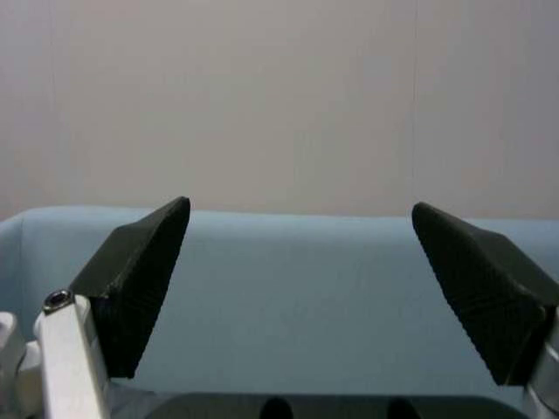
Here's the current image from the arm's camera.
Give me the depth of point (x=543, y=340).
7.3 cm
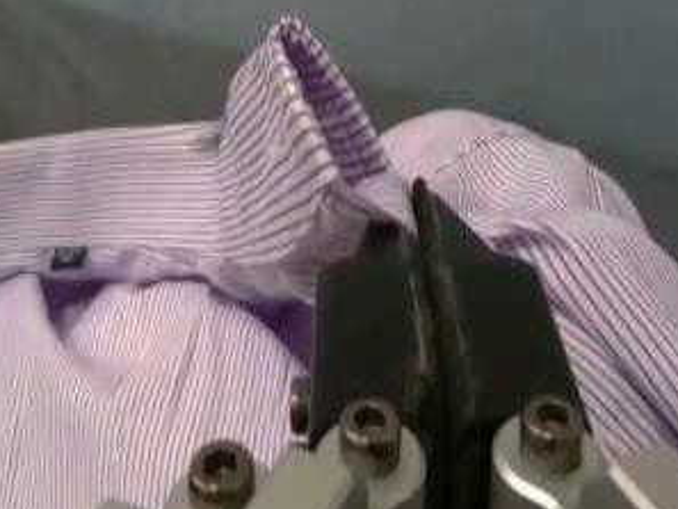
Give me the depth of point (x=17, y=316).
26.7 cm
